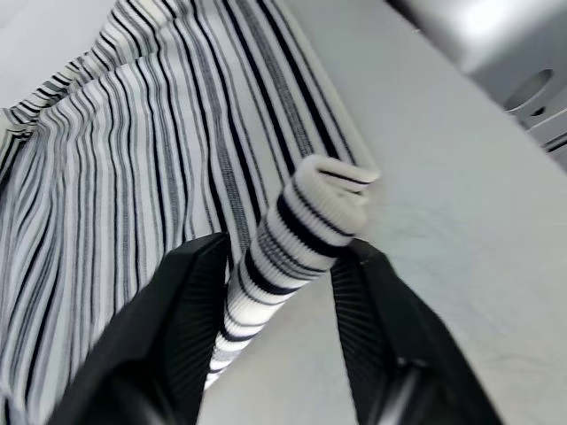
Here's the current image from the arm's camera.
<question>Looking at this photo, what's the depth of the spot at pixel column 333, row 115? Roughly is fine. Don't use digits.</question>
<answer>One hundred thirty-eight millimetres</answer>
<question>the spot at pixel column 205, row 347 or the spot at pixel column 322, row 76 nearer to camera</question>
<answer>The spot at pixel column 205, row 347</answer>
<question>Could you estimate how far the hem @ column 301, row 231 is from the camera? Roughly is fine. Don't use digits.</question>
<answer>Seventy-three millimetres</answer>
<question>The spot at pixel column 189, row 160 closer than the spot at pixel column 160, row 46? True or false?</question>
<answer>True</answer>
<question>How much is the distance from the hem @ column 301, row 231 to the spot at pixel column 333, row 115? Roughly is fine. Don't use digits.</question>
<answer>Ninety millimetres</answer>
